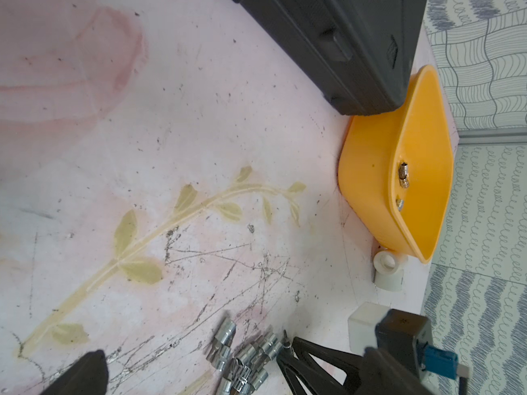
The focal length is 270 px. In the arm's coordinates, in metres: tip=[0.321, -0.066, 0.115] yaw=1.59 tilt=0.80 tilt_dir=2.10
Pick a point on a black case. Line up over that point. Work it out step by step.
Black case: pixel (345, 24)
Where the gripper would land: (128, 286)
Offset right in the picture ≈ 0.126 m
Offset up in the picture ≈ 0.159 m
Picture right, in the arm's axes = (cos(yaw), sin(yaw)) = (cos(1.59), sin(1.59)) = (-0.019, 1.000)
Picture up, in the arm's axes = (-sin(yaw), cos(yaw)) = (-1.000, -0.019)
Move = offset right · picture right + offset up · picture up = 0.126 · (-0.019, 1.000) + 0.159 · (-1.000, -0.019) = (-0.161, 0.123) m
Target = tip + move = (0.321, -0.066) + (-0.161, 0.123) = (0.160, 0.057) m
Length of the move = √((-0.161)² + 0.123²) = 0.203 m
Lined up before the move (within 0.02 m)? 0.203 ≥ 0.02, so no
